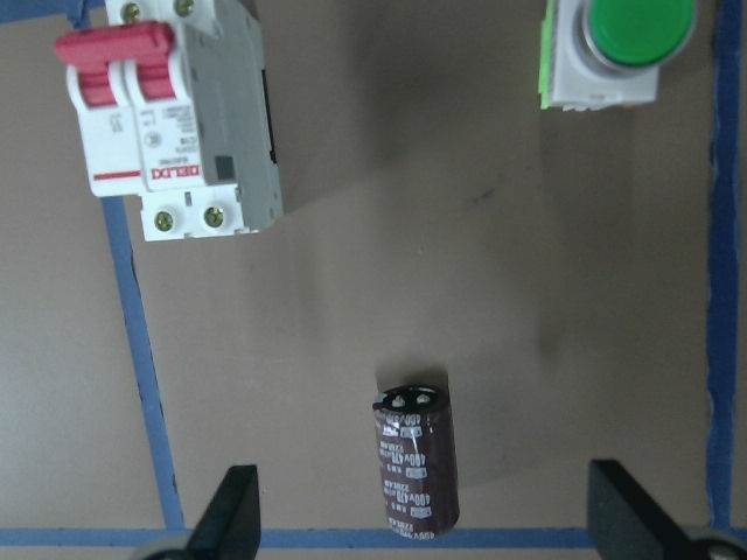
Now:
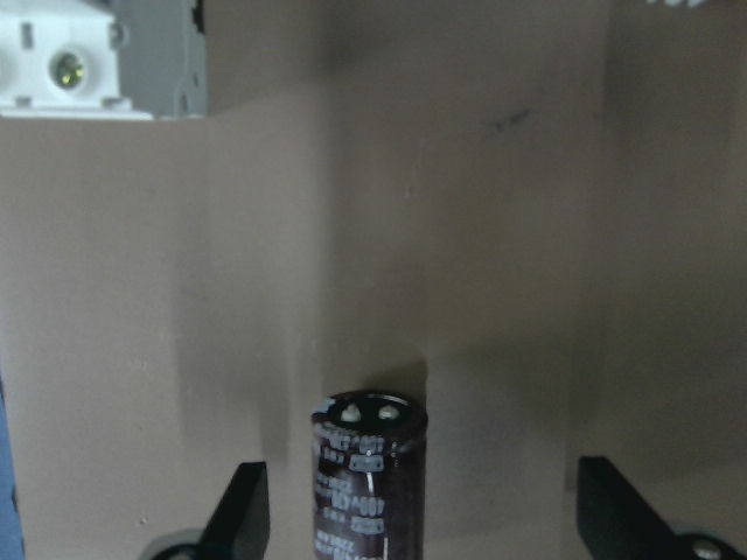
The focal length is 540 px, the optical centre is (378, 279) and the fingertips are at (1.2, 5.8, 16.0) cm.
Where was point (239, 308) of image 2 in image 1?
[317, 338]
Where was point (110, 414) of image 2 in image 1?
[235, 419]
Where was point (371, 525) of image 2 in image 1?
[418, 472]
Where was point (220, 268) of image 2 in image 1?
[301, 312]
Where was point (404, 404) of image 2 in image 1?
[432, 392]
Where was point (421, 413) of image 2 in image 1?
[445, 397]
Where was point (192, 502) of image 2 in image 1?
[296, 474]
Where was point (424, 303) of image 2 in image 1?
[439, 324]
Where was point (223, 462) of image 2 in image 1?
[315, 444]
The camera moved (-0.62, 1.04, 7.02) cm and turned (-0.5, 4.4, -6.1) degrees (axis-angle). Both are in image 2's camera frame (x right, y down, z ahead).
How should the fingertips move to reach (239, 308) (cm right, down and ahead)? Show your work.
Same point in image 1: (317, 338)
Lens distortion: small
Without the rotation = (317, 338) rotated by (0.5, -4.4, 6.1) degrees = (269, 325)
Disparity in x = 269 - 239 = 30 px
Pixels from centre = 269 - 378 = -109 px
Depth = (focal length * move right - pixels from centre * move ahead) / disparity = (540 * (-0.62) - (-109) * 7.02) / 30 = (-334.8 - (-765.18)) / 30 = 430.38 / 30 = 14.3 cm
Right of the camera = (x - centre x) * depth / focal length = (239 - 378) * 14.3 / 540 = -3.7 cm
Down from the camera = (y - centre y) * depth / focal length = (308 - 279) * 14.3 / 540 = 0.8 cm
From the fingertips = (right, down, depth) - fingertips = (-3.7, 0.8, 14.3) - (1.2, 5.8, 16.0) = (-4.9, -5.0, -1.7) cm
If I closed now, would that point be between the fingertips? no
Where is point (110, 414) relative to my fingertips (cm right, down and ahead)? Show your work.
Same point in image 1: (235, 419)
Lens distortion: small
Without the rotation = (235, 419) rotated by (0.5, -4.4, 6.1) degrees = (176, 399)
Disparity in x = 176 - 110 = 66 px
Pixels from centre = 176 - 378 = -202 px
Depth = (focal length * move right - pixels from centre * move ahead) / disparity = (540 * (-0.62) - (-202) * 7.02) / 66 = (-334.8 - (-1418.04)) / 66 = 1083.24 / 66 = 16.4 cm
Right of the camera = (x - centre x) * depth / focal length = (110 - 378) * 16.4 / 540 = -8.1 cm
Down from the camera = (y - centre y) * depth / focal length = (414 - 279) * 16.4 / 540 = 4.1 cm
From the fingertips = (right, down, depth) - fingertips = (-8.1, 4.1, 16.4) - (1.2, 5.8, 16.0) = (-9.3, -1.7, 0.4) cm
If I closed now, would that point be between the fingertips? no
